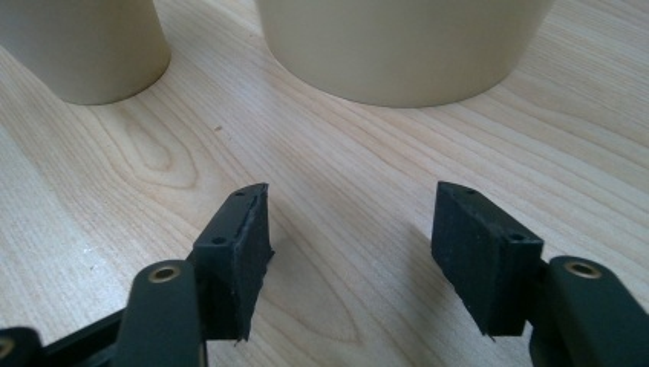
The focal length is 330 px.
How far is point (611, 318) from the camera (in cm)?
4.9
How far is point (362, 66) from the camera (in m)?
0.126
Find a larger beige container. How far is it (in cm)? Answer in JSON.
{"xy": [388, 52], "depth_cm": 11.9}
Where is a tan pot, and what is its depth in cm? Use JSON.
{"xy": [89, 43], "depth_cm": 11.9}
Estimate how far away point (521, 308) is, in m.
0.065
